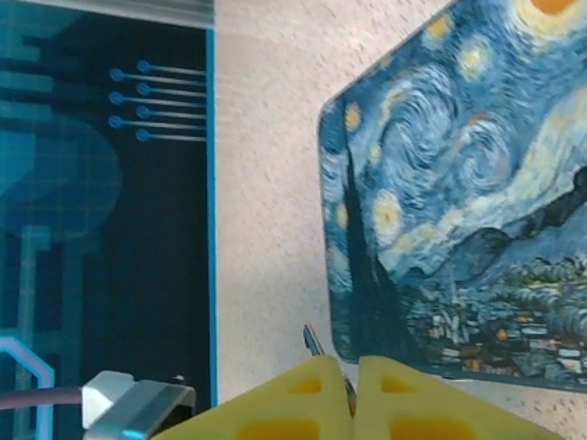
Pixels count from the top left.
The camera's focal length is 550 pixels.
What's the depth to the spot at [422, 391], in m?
0.077 metres

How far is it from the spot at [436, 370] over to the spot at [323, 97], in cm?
30.9 centimetres

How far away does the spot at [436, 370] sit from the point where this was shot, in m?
0.195 metres

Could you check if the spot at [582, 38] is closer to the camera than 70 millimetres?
no

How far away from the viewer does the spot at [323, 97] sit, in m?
0.459 metres

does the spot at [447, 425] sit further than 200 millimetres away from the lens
no

